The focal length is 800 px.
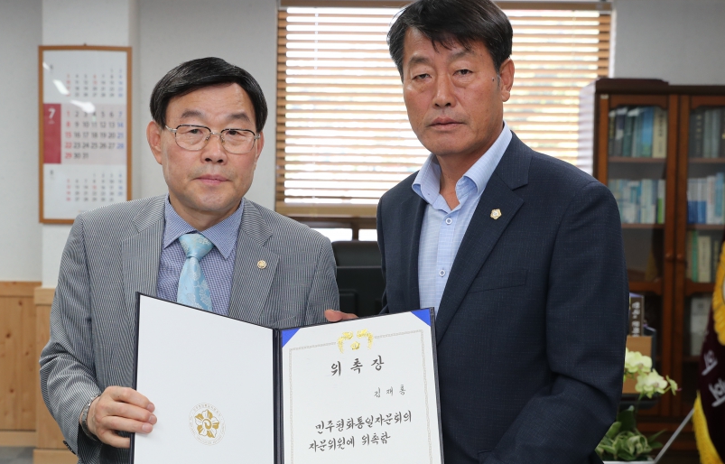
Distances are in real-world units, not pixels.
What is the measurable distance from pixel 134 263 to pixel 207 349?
26 centimetres

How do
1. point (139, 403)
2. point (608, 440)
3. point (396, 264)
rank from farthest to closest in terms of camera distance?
1. point (608, 440)
2. point (396, 264)
3. point (139, 403)

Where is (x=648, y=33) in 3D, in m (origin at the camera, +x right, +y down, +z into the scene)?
(1.66, -1.15, 4.83)

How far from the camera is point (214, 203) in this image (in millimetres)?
1353

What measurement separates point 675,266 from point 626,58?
1.27 metres

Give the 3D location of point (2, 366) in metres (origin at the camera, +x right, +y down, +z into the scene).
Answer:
(-2.14, 0.80, 4.56)

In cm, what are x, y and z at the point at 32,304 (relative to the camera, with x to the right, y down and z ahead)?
(-195, 43, 458)

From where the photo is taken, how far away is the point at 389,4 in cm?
475

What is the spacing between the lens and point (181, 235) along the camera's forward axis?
1411 millimetres

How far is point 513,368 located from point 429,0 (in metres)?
0.60

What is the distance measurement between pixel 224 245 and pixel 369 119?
3.50 metres

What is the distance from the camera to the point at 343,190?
15.8 feet

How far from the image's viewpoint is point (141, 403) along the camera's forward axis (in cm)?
116

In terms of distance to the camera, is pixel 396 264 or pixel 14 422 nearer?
pixel 396 264

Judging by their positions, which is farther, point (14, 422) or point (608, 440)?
point (14, 422)

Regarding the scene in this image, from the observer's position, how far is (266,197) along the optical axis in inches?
188

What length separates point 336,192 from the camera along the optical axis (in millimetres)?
4811

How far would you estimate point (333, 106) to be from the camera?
190 inches

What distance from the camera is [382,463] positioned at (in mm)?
1196

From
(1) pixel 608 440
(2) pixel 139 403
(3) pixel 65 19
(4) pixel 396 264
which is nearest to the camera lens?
(2) pixel 139 403

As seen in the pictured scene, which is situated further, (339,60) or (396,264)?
(339,60)

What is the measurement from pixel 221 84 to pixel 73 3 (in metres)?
3.41

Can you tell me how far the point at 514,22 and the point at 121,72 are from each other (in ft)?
7.63
